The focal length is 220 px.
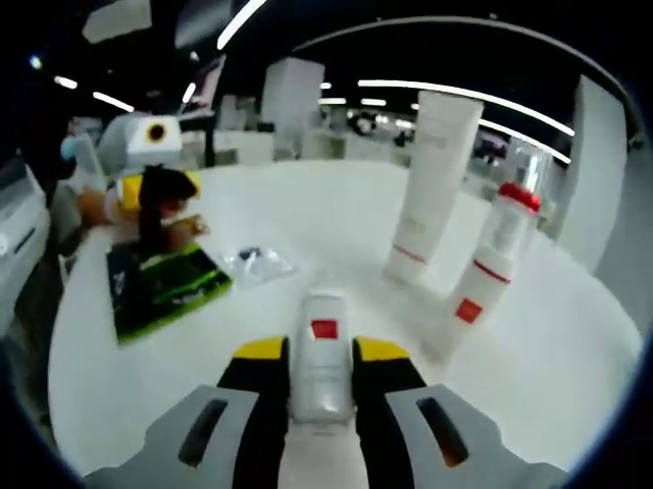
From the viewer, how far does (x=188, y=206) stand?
1.040 feet

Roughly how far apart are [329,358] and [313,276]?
11.1cm

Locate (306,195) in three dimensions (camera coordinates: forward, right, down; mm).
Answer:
(409, -32, -95)

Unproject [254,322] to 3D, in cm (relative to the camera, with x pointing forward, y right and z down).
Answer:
(15.0, -5.2, 5.8)

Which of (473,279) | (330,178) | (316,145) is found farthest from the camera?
(316,145)

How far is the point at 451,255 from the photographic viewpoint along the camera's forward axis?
27.1 centimetres

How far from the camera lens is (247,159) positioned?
1.88 metres

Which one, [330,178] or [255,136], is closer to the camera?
[330,178]

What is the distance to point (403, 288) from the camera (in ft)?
0.67

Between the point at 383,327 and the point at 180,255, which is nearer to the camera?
the point at 383,327

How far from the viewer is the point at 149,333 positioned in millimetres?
115

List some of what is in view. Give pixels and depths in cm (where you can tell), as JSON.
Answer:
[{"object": "green packet", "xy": [164, 288], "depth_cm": 15.2}, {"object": "bench", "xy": [571, 337]}, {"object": "small tube", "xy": [323, 351], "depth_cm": 10.1}]

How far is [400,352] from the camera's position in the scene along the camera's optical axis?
8.6 centimetres

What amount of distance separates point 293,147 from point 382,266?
144.48 inches

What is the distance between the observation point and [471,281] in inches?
4.03

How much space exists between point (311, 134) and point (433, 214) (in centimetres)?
349.8

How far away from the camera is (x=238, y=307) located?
16.0 cm

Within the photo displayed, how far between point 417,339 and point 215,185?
46.0 centimetres
